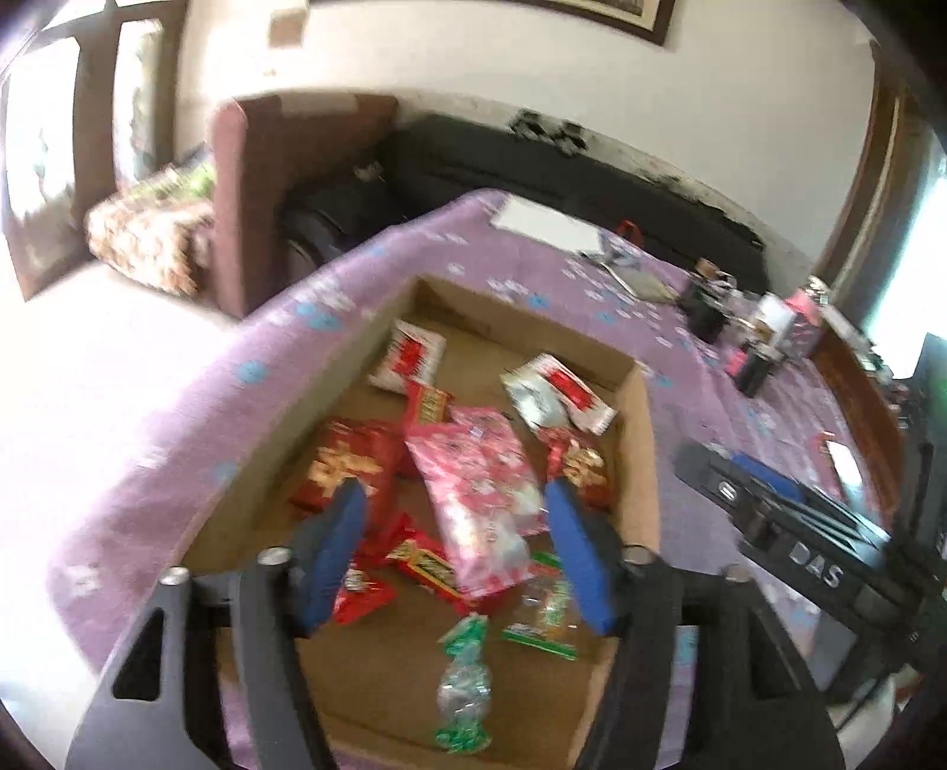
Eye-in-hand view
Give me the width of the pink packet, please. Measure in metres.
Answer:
0.034
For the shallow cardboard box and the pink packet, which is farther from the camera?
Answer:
shallow cardboard box
